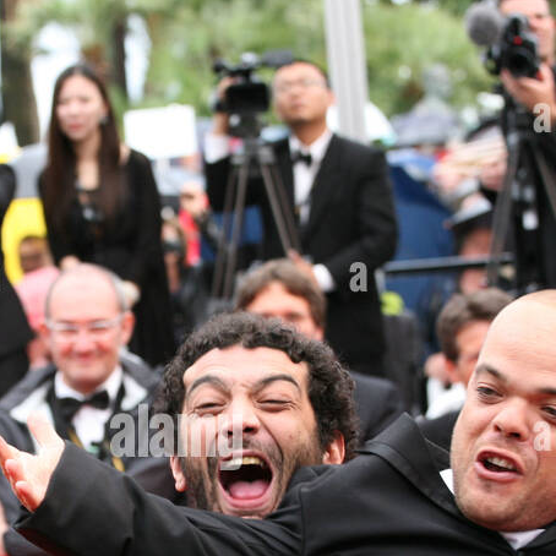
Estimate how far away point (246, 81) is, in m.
7.50
